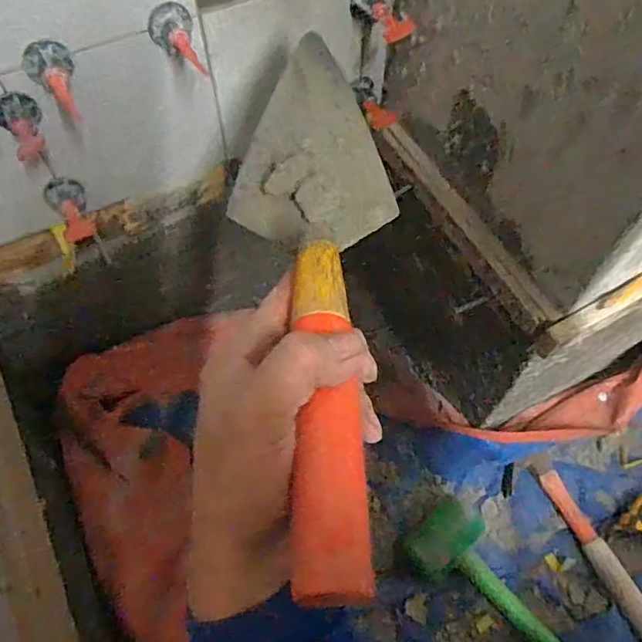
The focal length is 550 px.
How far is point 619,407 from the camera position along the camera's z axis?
0.760 metres

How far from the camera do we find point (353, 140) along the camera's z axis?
37.4 centimetres

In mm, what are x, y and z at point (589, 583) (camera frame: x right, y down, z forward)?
(344, 336, 705)

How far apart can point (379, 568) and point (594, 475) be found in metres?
0.327

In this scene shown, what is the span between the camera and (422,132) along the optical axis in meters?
0.548

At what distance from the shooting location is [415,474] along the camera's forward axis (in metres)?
0.769

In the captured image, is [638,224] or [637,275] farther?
[637,275]

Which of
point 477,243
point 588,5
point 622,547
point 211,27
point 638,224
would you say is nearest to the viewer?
point 588,5

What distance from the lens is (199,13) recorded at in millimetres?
415

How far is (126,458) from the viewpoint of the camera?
2.190 ft

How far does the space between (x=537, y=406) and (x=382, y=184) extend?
1.686 ft

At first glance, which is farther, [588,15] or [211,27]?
[211,27]

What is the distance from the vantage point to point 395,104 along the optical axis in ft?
1.861

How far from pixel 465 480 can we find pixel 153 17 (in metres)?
0.653

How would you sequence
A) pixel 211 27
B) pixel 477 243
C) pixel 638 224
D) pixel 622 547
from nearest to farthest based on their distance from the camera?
pixel 638 224
pixel 211 27
pixel 477 243
pixel 622 547

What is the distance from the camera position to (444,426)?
2.524ft

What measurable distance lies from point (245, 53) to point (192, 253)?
265 millimetres

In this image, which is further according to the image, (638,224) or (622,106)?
(638,224)

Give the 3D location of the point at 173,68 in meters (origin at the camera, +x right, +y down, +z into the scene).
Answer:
(-0.117, -0.200, 0.437)

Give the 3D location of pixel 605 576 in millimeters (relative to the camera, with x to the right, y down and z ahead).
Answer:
(364, 327, 707)

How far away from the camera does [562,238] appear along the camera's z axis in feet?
1.419

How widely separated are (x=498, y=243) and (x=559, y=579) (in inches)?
18.80

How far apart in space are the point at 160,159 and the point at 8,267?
18.3cm
